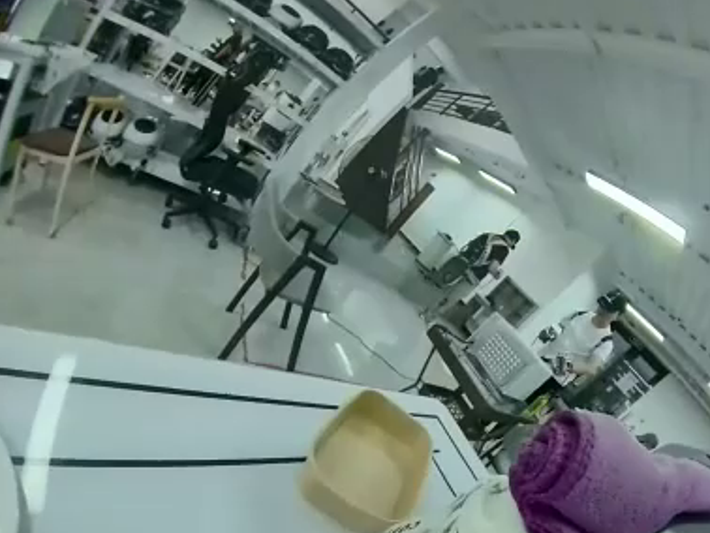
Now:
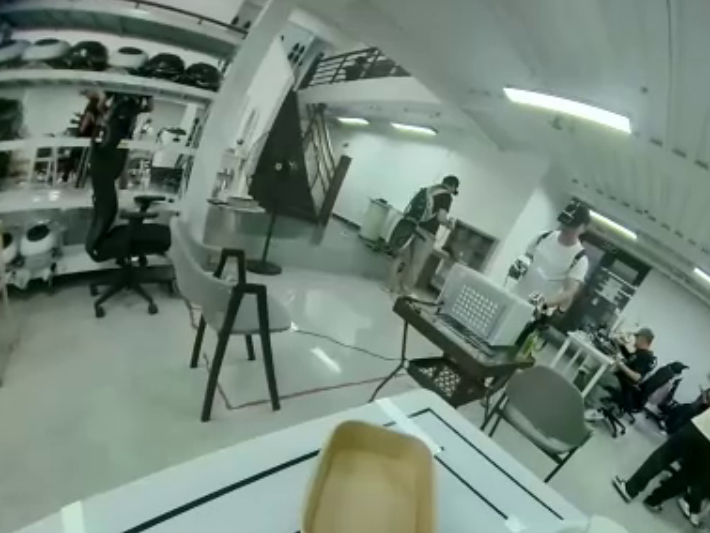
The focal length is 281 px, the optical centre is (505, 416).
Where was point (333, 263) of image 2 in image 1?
[385, 274]
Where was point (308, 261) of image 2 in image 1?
[364, 264]
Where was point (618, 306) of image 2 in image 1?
[629, 399]
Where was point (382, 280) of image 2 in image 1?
[422, 306]
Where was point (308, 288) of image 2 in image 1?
[355, 287]
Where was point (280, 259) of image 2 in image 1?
[341, 252]
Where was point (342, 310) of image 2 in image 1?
[378, 318]
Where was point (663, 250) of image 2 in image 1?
[685, 358]
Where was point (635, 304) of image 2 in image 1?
[646, 403]
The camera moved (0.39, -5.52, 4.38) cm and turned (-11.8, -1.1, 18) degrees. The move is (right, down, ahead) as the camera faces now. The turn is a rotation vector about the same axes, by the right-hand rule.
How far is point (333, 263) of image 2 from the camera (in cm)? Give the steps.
Match in image 1: (385, 274)
Lens distortion: too large to triangulate
Depth ≈ 326.5 cm
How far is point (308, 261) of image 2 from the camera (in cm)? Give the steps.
Match in image 1: (364, 264)
Lens distortion: too large to triangulate
Depth ≈ 298.2 cm
